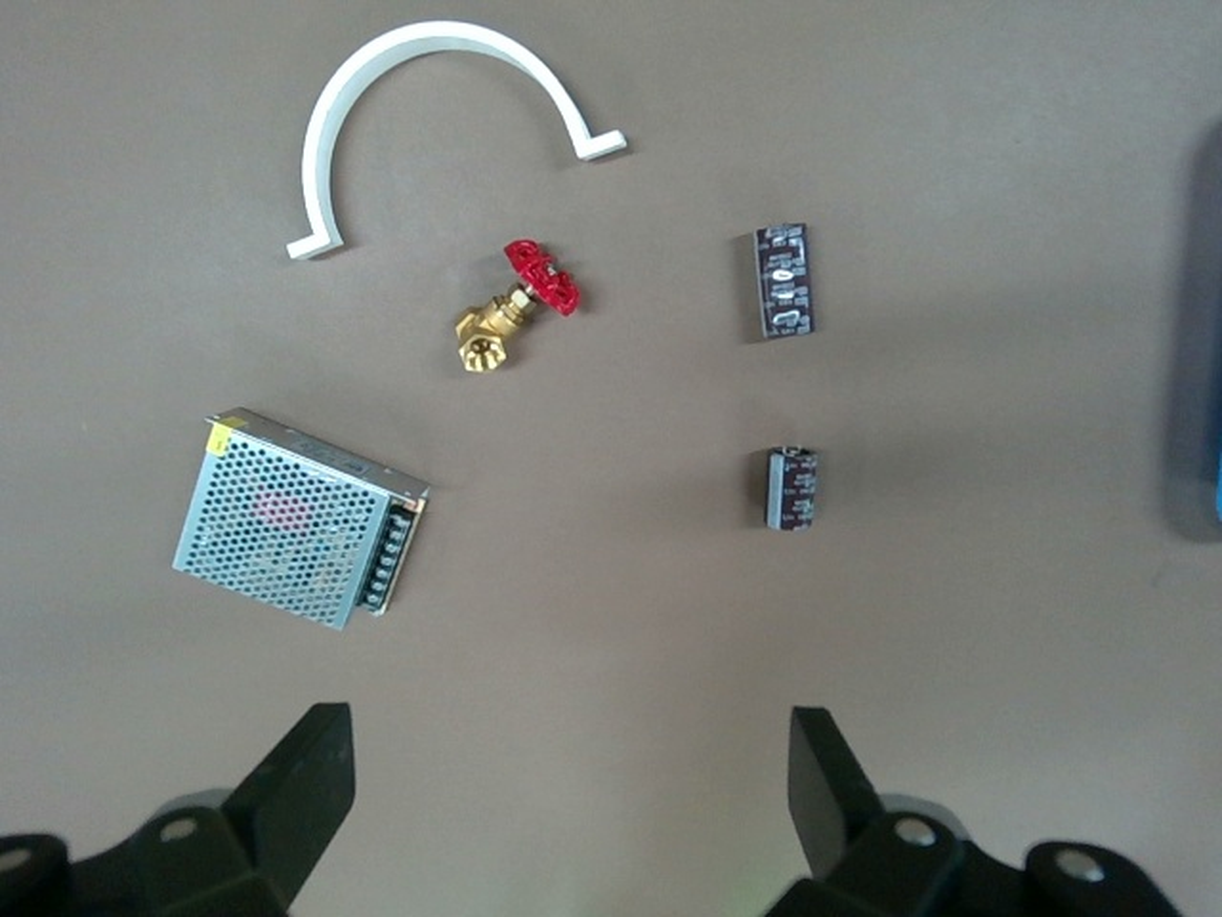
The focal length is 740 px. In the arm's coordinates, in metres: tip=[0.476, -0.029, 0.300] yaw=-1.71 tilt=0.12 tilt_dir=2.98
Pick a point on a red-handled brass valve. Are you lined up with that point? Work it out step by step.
Red-handled brass valve: pixel (485, 325)
Spot straight below the gripper: (601, 461)
Error right in the picture ≈ -0.064 m
Error up in the picture ≈ 0.086 m
Picture right, in the arm's axes = (cos(yaw), sin(yaw)) = (cos(-1.71), sin(-1.71)) = (-0.139, -0.990)
Picture up, in the arm's axes = (-sin(yaw), cos(yaw)) = (0.990, -0.139)
Move = error right · picture right + error up · picture up = -0.064 · (-0.139, -0.990) + 0.086 · (0.990, -0.139) = (0.094, 0.051) m
Goal = tip + move = (0.476, -0.029) + (0.094, 0.051) = (0.570, 0.022) m
Distance to move = √(0.094² + 0.051²) = 0.107 m
Lined up (within 0.02 m)? 0.107 ≥ 0.02, so no
